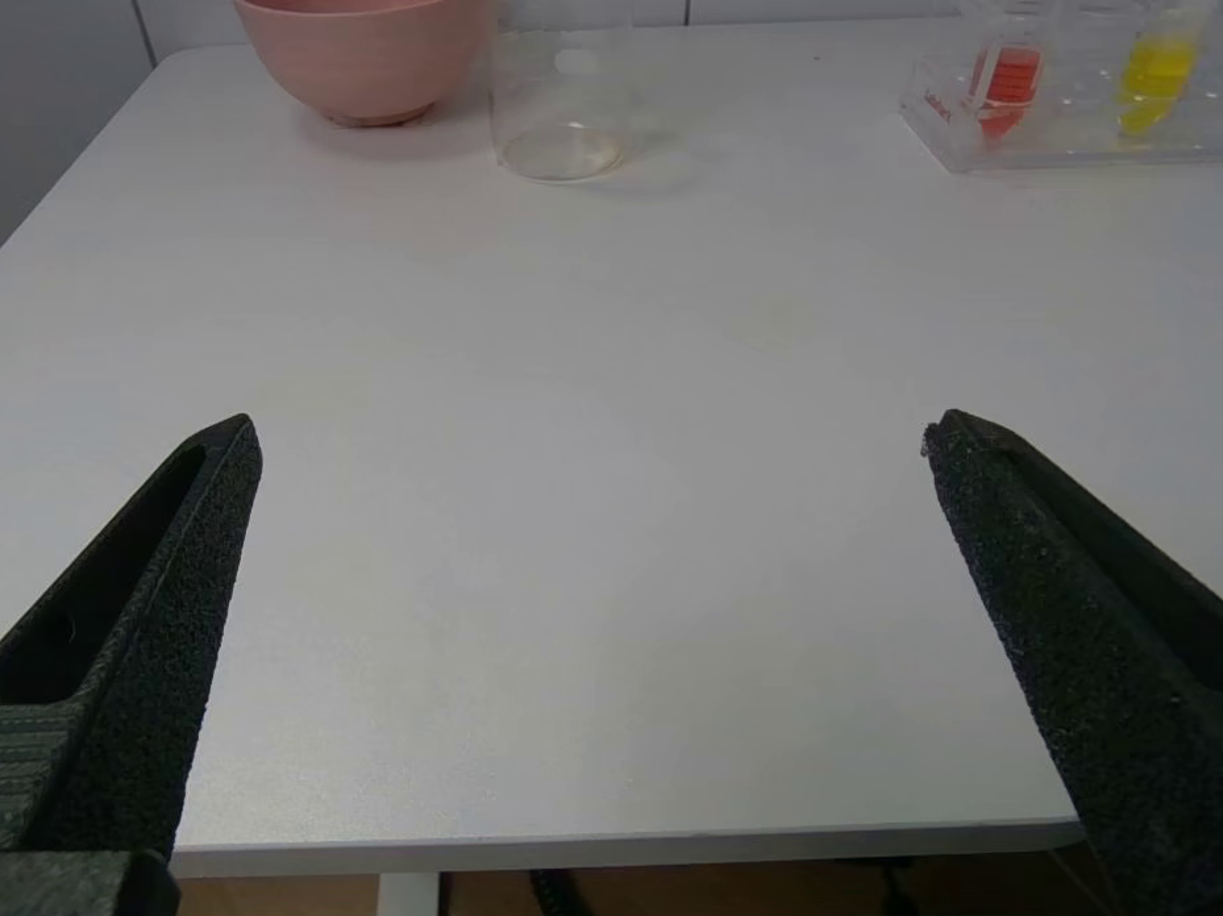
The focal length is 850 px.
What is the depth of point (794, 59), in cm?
54.0
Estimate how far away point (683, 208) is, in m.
0.421
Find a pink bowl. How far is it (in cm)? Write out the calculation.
Pixel: (366, 57)
Endpoints: (263, 63), (470, 63)
Size in the image = 470 - 263 = 207 px
Physical size ~ 11.7 cm
Depth = focal length * physical size / size in the image = 850 * 11.7 / 207 = 48.0 cm
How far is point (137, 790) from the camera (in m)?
0.080
